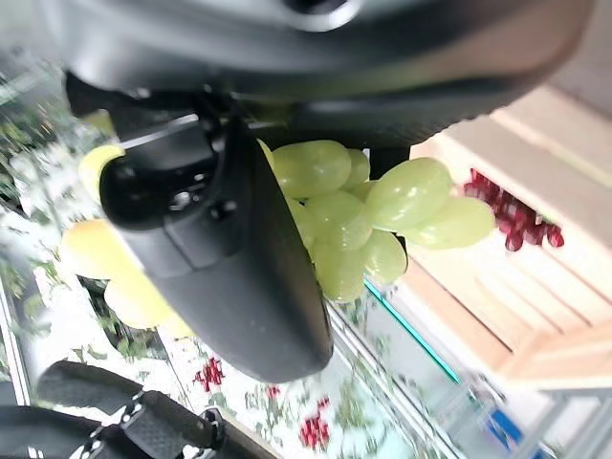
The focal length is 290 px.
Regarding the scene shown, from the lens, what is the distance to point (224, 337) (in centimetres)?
7.1

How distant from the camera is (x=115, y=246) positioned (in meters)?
0.084

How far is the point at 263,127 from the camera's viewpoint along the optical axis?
0.249ft

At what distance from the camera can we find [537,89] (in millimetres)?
310

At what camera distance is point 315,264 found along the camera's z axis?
0.327ft

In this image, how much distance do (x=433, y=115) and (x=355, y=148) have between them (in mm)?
38

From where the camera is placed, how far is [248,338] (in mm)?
73

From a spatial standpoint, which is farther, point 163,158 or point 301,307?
point 301,307

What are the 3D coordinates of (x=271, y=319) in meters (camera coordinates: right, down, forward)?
(-0.008, 0.021, 0.072)

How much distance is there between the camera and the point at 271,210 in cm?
6.4

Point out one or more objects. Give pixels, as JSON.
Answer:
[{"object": "green grapes", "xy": [373, 216]}, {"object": "slatted crate", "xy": [516, 286]}]

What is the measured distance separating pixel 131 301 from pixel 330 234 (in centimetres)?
6.7

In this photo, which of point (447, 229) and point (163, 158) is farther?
point (447, 229)

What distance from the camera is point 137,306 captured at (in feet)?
0.301

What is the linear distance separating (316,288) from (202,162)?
0.049 meters

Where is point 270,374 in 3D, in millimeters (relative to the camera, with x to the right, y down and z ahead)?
(-10, 41, 86)
